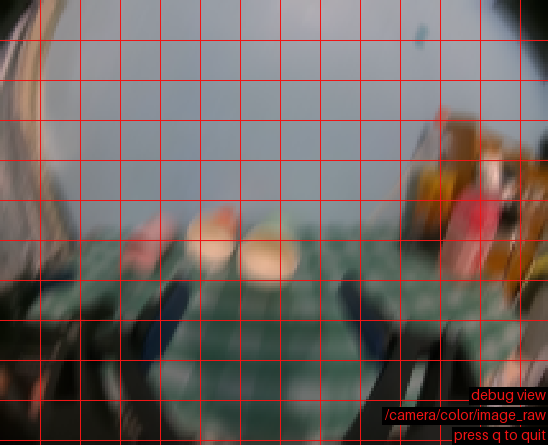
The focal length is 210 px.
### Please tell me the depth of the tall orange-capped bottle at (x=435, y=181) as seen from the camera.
31.0cm

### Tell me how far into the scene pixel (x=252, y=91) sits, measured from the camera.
33.9cm

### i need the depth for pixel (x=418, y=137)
34.5cm

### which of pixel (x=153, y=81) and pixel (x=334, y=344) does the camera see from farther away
pixel (x=153, y=81)

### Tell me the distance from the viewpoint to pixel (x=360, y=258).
33.6cm

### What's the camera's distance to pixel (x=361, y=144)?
36.9cm

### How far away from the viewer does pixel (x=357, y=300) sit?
8.6cm

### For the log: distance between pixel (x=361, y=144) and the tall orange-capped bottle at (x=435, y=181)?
17.1cm

